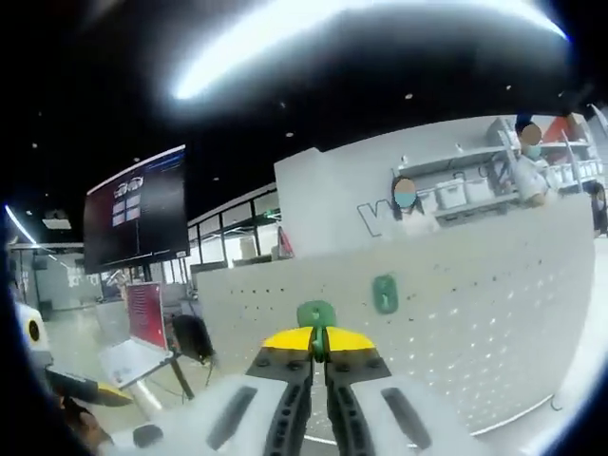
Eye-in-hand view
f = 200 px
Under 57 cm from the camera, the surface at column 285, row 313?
yes

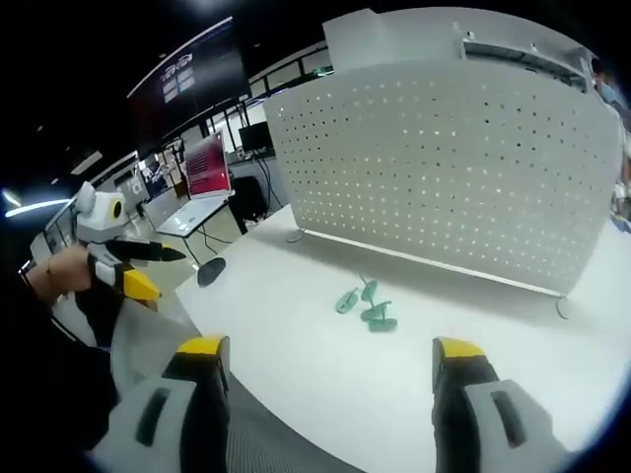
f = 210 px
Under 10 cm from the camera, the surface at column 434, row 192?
no

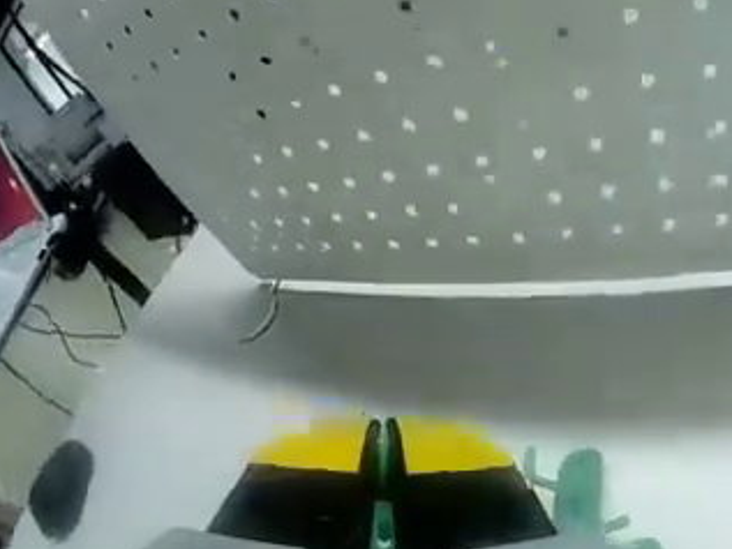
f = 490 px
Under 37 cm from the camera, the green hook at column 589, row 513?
yes

